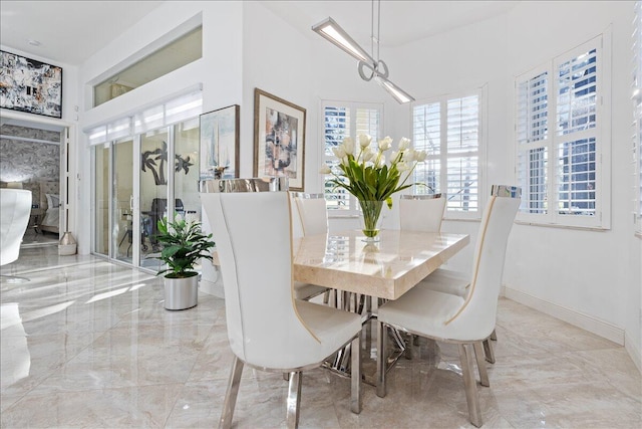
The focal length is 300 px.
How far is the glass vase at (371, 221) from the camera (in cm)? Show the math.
Edges: (371, 200), (371, 241)
Physical size ~ 25.7 cm
Size in pixels = 241 - 200 = 41 px
Depth = focal length * physical size / size in pixels = 300 * 25.7 / 41 = 188.0 cm
